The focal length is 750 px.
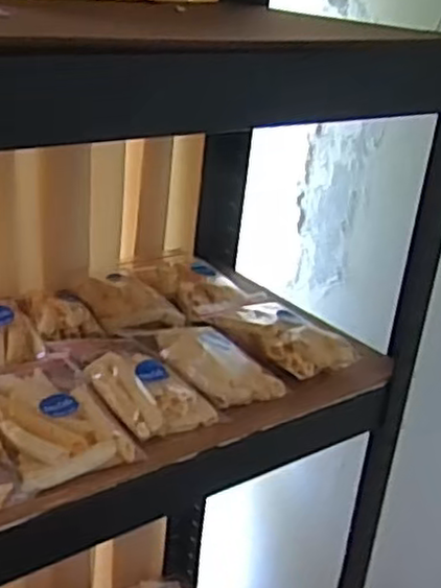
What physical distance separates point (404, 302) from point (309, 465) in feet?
1.39

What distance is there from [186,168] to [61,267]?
0.19 meters

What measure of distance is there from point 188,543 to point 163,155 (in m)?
0.58

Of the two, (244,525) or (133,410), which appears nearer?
(133,410)

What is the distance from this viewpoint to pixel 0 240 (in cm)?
74.4

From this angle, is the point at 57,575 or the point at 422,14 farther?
the point at 57,575

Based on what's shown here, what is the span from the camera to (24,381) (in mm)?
595

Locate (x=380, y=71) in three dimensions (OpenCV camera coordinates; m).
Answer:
(0.116, -0.163, 0.551)

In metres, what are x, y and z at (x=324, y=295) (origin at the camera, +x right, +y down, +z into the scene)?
(0.134, 0.001, 0.982)

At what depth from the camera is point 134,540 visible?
1.09 meters

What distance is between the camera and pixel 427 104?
1.918ft

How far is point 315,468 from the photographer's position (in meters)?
1.05

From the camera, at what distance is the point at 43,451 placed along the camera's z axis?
20.53 inches

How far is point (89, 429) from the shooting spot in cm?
54.2

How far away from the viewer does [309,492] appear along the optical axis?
3.499ft

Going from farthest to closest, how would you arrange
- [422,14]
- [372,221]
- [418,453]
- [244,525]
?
[244,525], [418,453], [372,221], [422,14]

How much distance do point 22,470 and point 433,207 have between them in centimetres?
40.7

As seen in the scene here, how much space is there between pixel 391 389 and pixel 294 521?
46.3 centimetres

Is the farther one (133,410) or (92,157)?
(92,157)

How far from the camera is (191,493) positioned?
3.529 feet

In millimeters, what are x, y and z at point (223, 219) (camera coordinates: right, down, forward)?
(3, -87, 877)

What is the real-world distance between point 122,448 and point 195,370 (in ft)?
0.37

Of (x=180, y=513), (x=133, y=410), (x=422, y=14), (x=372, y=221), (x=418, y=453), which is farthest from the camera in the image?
(x=180, y=513)
